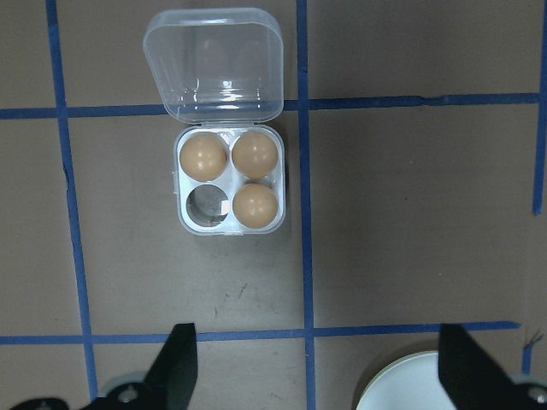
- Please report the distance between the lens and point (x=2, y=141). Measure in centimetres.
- 39.5 cm
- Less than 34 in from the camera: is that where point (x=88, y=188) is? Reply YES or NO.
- YES
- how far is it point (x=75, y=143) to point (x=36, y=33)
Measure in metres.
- 0.109 m
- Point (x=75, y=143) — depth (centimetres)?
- 39.7 cm
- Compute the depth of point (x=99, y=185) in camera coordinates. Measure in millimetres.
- 403 mm
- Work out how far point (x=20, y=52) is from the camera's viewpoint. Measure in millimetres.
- 383 mm
